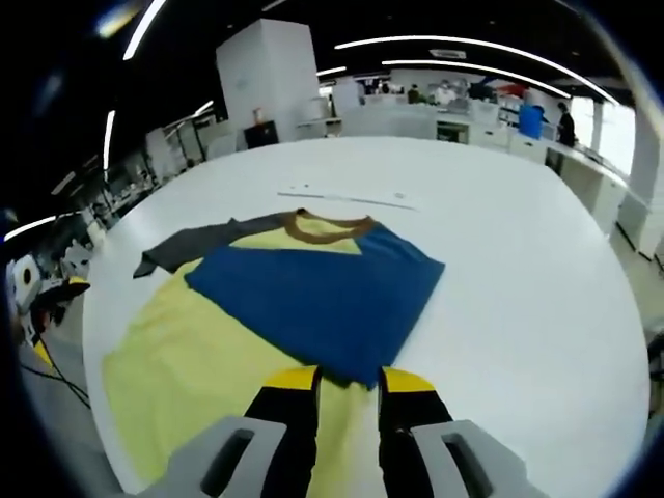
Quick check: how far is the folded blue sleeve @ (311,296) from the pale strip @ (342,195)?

As the crow flies, the folded blue sleeve @ (311,296) to the pale strip @ (342,195) is 9.4 inches.

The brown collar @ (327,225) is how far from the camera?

The camera sees the brown collar @ (327,225) at a depth of 11.7 inches.

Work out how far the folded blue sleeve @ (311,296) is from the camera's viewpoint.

The folded blue sleeve @ (311,296) appears at a camera distance of 8.2 inches.

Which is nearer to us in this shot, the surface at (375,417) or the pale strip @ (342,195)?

Of the surface at (375,417) and the pale strip @ (342,195), the one in front from the camera's view is the surface at (375,417).

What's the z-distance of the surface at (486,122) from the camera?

Seen from the camera, the surface at (486,122) lies at a depth of 53.1 inches.

